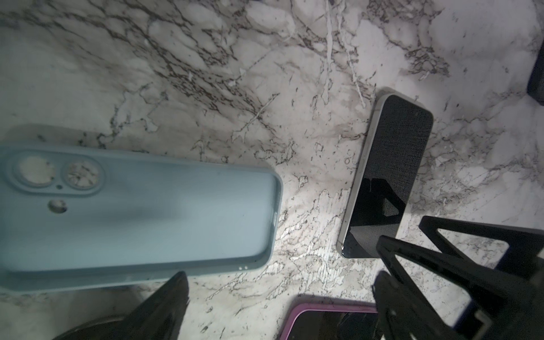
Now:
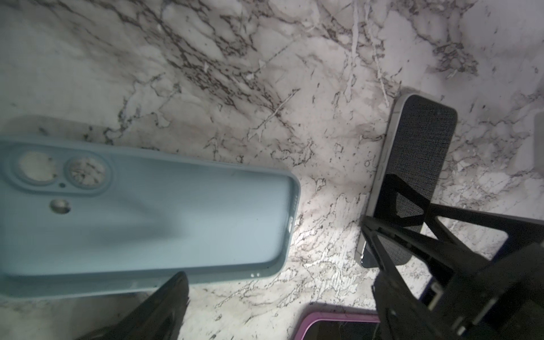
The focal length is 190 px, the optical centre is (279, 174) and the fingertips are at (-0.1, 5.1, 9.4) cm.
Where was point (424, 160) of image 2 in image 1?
[403, 157]
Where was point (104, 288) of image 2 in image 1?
[100, 282]
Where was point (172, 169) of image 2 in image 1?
[161, 170]
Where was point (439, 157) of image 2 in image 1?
[417, 154]
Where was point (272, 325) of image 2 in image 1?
[261, 317]
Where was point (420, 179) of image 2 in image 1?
[400, 175]
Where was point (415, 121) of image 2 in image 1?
[393, 120]
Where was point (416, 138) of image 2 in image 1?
[395, 137]
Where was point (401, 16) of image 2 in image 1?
[373, 24]
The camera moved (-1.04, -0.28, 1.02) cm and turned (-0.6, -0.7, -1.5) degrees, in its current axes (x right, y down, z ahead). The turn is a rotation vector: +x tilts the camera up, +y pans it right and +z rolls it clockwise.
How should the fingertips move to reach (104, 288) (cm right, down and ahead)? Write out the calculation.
Match in image 1: (100, 282)
Lens distortion: small
Corrected for the turn = (100, 282) rotated by (0.6, 0.7, 1.5) degrees = (103, 274)
Parallax in y = 274 - 288 = -14 px
Pixels from centre = 274 - 174 = 100 px
Depth = (focal length * move down - pixels from centre * move ahead) / parallax = (190 * (-0.28) - 100 * 1.02) / (-14) = (-53.2 - 102) / (-14) = -155.2 / (-14) = 11.1 cm
Right of the camera ≈ -10.2 cm
Down from the camera ≈ 6.2 cm
From the fingertips = (right, down, depth) - fingertips = (-10.2, 6.2, 11.1) - (-0.1, 5.1, 9.4) = (-10.1, 1.1, 1.7) cm
Would closing now pinch that exact spot? no
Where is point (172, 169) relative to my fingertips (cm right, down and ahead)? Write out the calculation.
Match in image 1: (161, 170)
Lens distortion: small
Corrected for the turn = (161, 170) rotated by (0.6, 0.7, 1.5) degrees = (164, 165)
Parallax in x = 164 - 172 = -8 px, too small to triangulate
Estimated depth ≈ 10.7 cm
Right of the camera = (x - centre x) * depth / focal length = (172 - 279) * 10.7 / 190 = -6.0 cm
Down from the camera = (y - centre y) * depth / focal length = (169 - 174) * 10.7 / 190 = -0.3 cm
From the fingertips = (right, down, depth) - fingertips = (-6.0, -0.3, 10.7) - (-0.1, 5.1, 9.4) = (-5.9, -5.4, 1.3) cm
Would closing now pinch that exact spot? no
